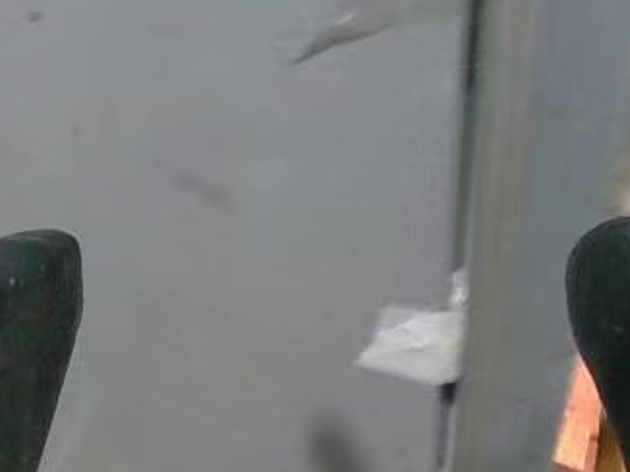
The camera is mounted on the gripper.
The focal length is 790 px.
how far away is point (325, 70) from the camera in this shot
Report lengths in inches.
Depth: 9.2 in.

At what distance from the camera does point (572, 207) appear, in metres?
That's 0.247 m.

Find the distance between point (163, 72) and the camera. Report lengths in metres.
That's 0.253 m.

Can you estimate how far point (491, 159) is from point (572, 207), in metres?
The distance is about 0.030 m.

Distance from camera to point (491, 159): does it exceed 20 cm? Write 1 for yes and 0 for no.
1

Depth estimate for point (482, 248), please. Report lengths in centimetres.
About 26.4 cm from the camera.

